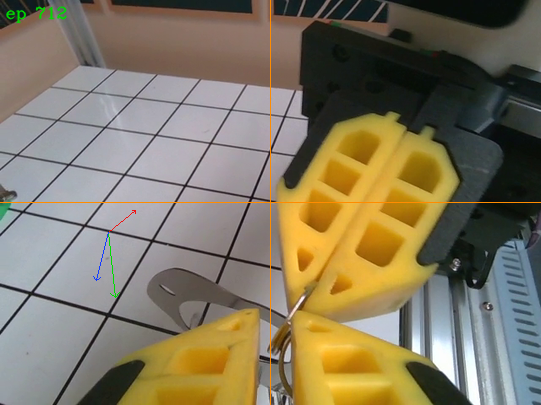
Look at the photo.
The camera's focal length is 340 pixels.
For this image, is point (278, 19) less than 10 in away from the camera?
no
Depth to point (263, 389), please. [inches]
I'd estimate 12.0 in.
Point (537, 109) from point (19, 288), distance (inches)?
About 18.8 in.
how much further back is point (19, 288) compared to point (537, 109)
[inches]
My estimate is 10.9 in.
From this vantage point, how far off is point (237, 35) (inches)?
I'd say 26.3 in.
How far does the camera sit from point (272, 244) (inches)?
I'd estimate 16.1 in.
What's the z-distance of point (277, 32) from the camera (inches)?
Point (277, 32) sits about 25.3 in away.
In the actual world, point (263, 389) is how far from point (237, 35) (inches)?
Roughly 24.8 in.
